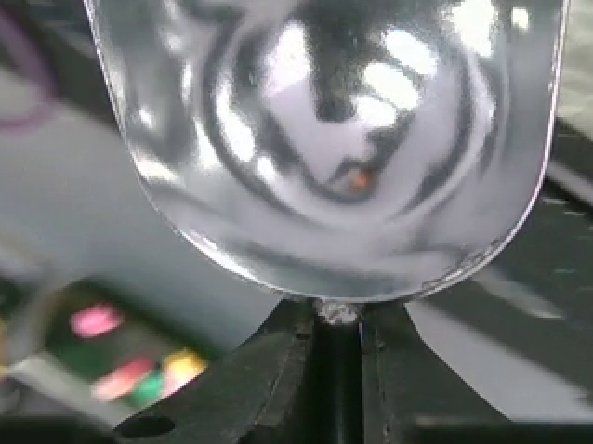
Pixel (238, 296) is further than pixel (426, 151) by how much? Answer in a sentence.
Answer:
Along the depth axis, pixel (238, 296) lies beyond pixel (426, 151) by 365 mm.
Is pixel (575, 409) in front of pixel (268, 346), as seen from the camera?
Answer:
No.
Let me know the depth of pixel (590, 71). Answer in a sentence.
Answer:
Pixel (590, 71) sits 260 mm from the camera.
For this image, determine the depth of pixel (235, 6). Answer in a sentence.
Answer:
The estimated depth of pixel (235, 6) from the camera is 107 mm.
